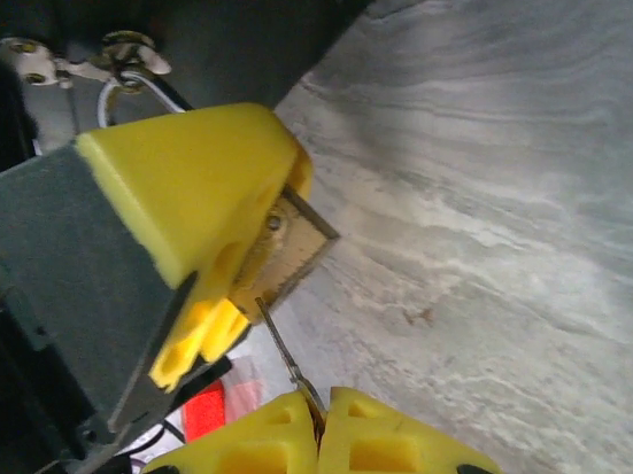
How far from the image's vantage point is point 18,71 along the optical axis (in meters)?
0.116

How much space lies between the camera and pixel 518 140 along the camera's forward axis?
0.259ft

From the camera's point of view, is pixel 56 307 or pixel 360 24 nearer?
pixel 56 307

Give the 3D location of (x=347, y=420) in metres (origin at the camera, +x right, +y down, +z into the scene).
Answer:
(0.005, 0.032, 0.078)

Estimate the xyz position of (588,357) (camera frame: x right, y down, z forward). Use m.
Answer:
(0.044, 0.020, 0.072)

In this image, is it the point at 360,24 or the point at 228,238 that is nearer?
the point at 228,238

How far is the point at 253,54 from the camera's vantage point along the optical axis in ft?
0.430

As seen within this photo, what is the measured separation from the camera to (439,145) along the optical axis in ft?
0.318

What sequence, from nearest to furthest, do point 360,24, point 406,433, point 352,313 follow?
point 406,433, point 360,24, point 352,313

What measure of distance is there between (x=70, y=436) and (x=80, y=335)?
28mm

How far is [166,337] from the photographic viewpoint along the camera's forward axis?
87mm

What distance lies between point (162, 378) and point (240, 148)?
5.2 centimetres

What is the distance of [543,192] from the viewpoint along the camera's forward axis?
76 millimetres

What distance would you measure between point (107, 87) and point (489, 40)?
9.6cm

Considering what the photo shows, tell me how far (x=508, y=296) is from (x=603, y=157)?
0.031 meters

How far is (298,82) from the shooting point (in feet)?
0.506

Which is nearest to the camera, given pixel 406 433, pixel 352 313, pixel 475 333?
pixel 406 433

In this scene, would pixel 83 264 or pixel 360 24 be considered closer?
pixel 83 264

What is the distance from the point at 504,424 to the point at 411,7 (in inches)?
3.57

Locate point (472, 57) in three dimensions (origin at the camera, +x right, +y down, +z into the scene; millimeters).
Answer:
(30, -34, 86)

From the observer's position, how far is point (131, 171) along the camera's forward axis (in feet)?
0.271

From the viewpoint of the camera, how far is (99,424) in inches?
3.68

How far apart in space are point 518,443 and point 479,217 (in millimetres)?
45
